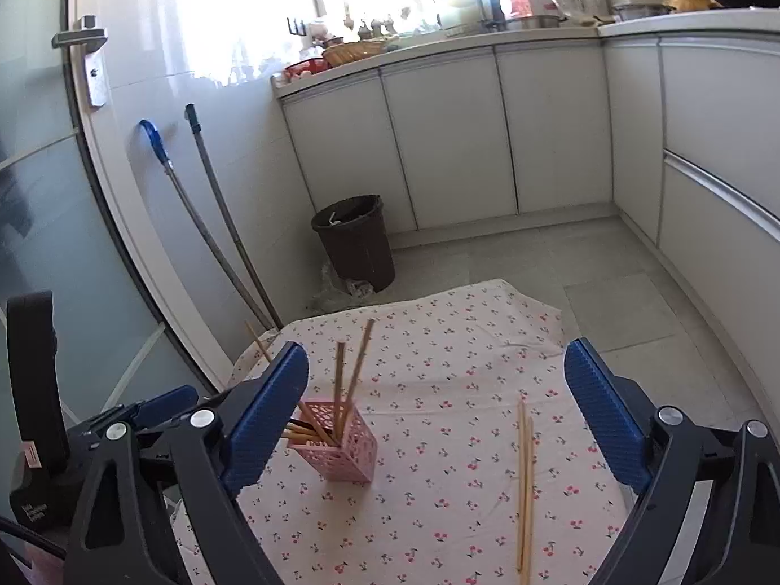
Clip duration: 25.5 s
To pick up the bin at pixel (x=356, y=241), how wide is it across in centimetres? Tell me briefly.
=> I'd put it at 22.0 cm.
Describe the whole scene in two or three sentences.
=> A gripper with blue-padded fingers reaches over a cloth with a small red print, where a pink basket holds several sticks and two more sticks lie to the right. Behind it is a kitchen with pale cabinets, a grey tiled floor and a dark trash bin. Two long poles lean against the wall beside a frosted glass door.
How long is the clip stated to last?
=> 25.5 s
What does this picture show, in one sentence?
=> A robotic gripper is poised over a cloth-covered surface with chopstick-like sticks and a pink basket in a kitchen.
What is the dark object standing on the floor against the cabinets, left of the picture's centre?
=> A trash bin
